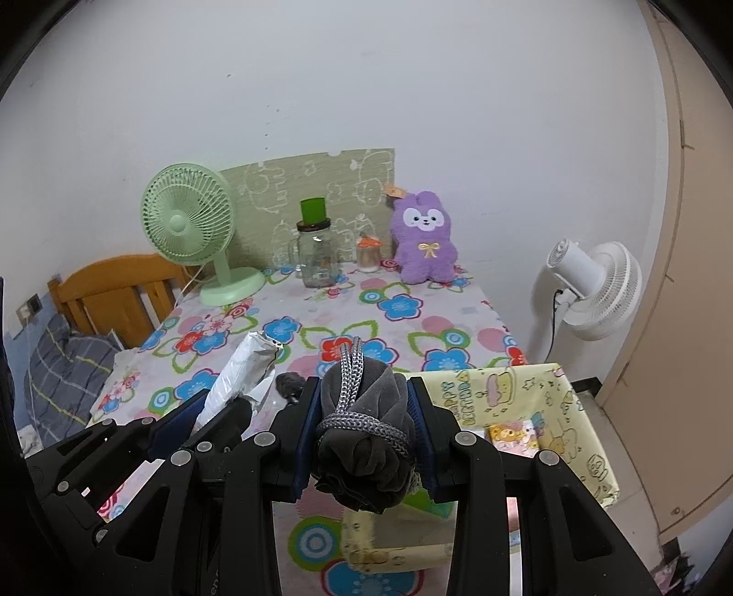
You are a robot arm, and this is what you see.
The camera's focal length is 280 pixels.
### Is a white fan visible? Reply YES or NO.
YES.

### Along the viewing direction, how far away is the spot at pixel <358, 319>?
Looks like 496 mm.

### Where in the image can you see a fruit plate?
No fruit plate in view, so I can't say.

### depth of the spot at pixel <481, 312>
I'd estimate 490 mm.

### Point to a yellow box, then give the depth in millimetres.
<564, 413>, 198 mm

